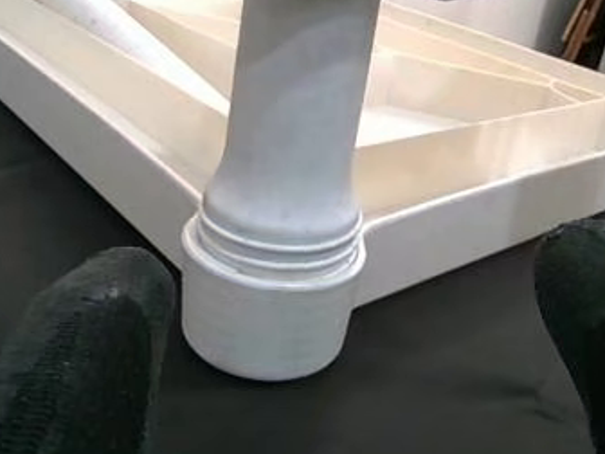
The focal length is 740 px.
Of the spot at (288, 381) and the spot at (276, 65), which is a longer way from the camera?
The spot at (288, 381) is the more distant one.
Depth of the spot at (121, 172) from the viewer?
I'd estimate 294mm.
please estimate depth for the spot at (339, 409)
I'd estimate 234mm.
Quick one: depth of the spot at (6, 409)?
It's about 65mm away.
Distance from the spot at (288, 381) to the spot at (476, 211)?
approx 111mm
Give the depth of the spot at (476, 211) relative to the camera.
302mm, roughly.
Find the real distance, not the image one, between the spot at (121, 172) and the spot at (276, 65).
Best guess: 116mm.
